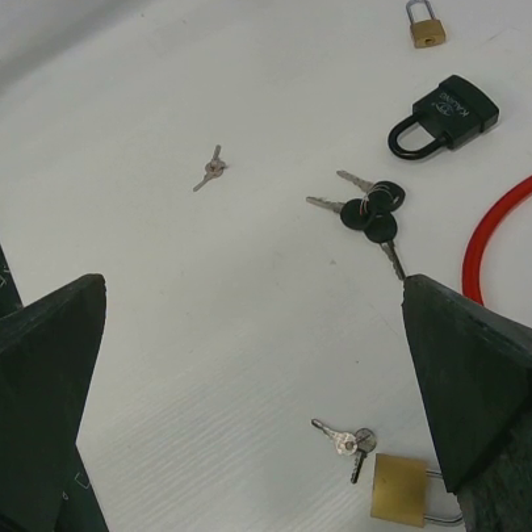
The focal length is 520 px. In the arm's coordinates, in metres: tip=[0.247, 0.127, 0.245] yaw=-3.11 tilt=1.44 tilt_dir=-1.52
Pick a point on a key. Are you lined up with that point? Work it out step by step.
Key: at (367, 440)
Going straight down, the gripper lands at: (326, 434)
Error right in the image ≈ 0.026 m
Error up in the image ≈ -0.005 m
Image right, in the arm's axes = (cos(yaw), sin(yaw)) = (cos(-3.11), sin(-3.11)) = (-1.000, -0.032)
Image up, in the arm's axes = (-sin(yaw), cos(yaw)) = (0.032, -1.000)
Move = error right · image right + error up · image up = 0.026 · (-1.000, -0.032) + (-0.005) · (0.032, -1.000) = (-0.026, 0.004) m
Target = tip + move = (0.247, 0.127) + (-0.026, 0.004) = (0.221, 0.131) m
Length of the move = √((-0.026)² + 0.004²) = 0.026 m
Lined up (within 0.02 m)? 0.026 ≥ 0.02, so no
